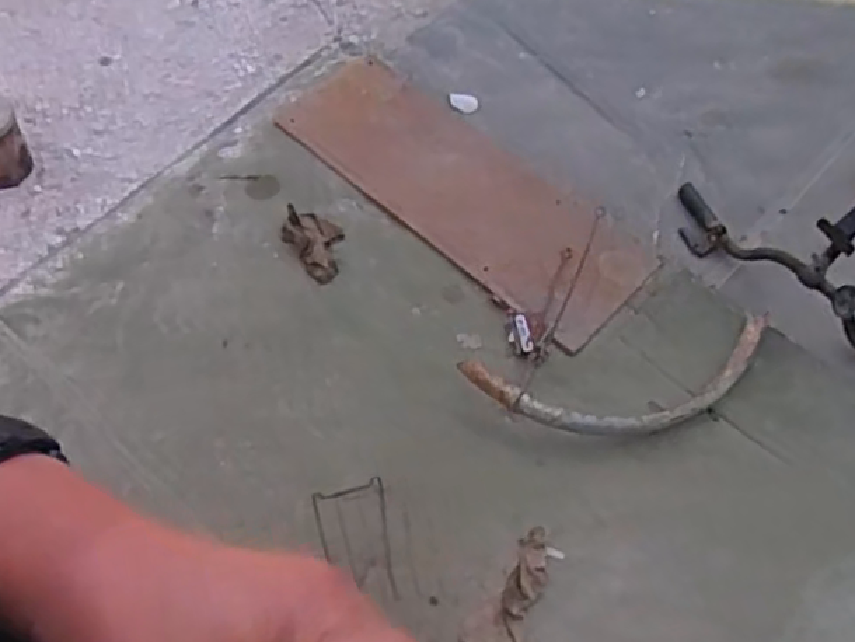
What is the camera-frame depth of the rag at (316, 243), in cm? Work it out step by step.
Opposite edges: (289, 202), (329, 282)
Actual size across the view ~ 16.0 cm
Size in pixels = sqrt((329 - 289)**2 + (282 - 202)**2) = 89 px
Focal length ~ 860 px
Depth = focal length * actual size / size in pixels = 860 * 16.0 / 89 = 154.6 cm
